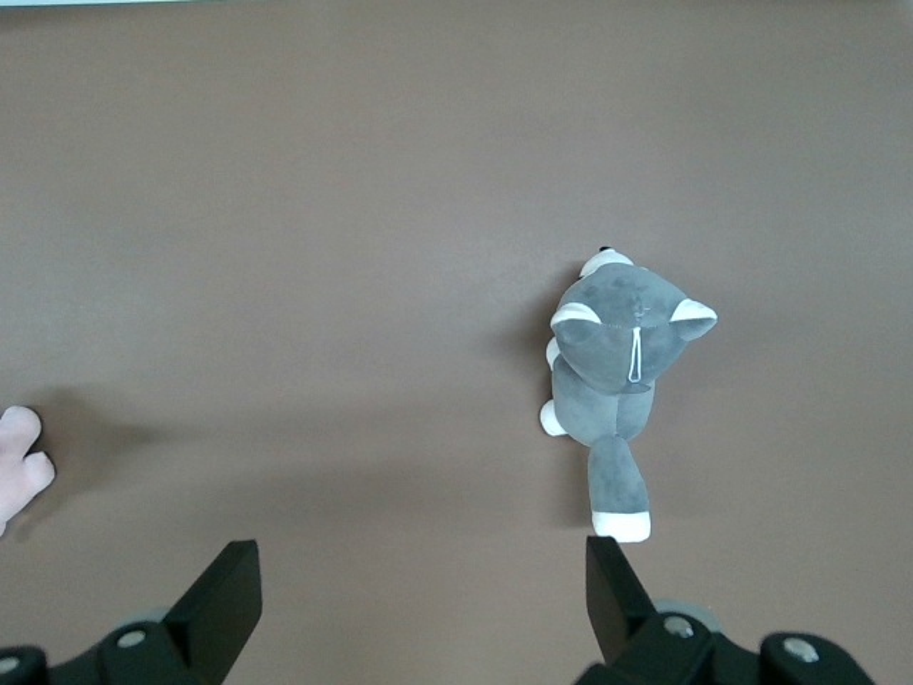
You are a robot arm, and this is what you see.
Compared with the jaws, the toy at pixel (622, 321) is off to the right.
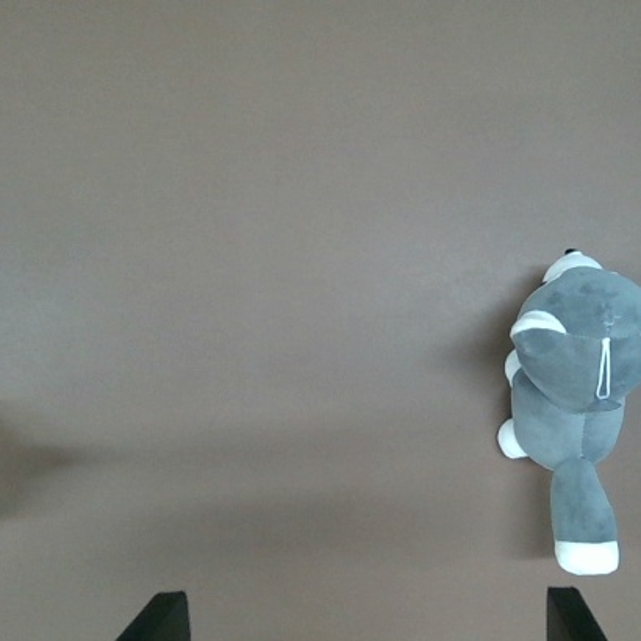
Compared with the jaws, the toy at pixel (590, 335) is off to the right.
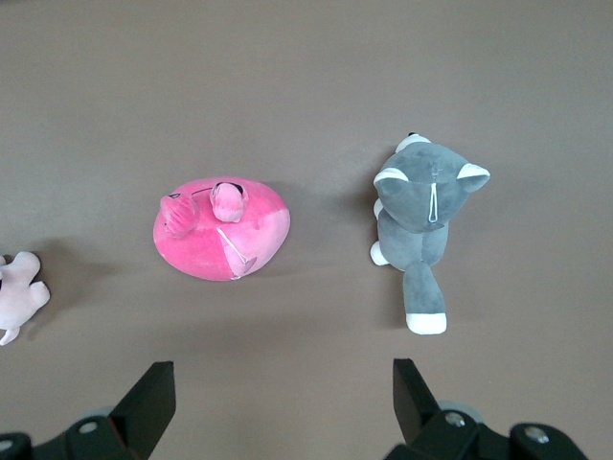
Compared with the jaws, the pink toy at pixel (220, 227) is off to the left.
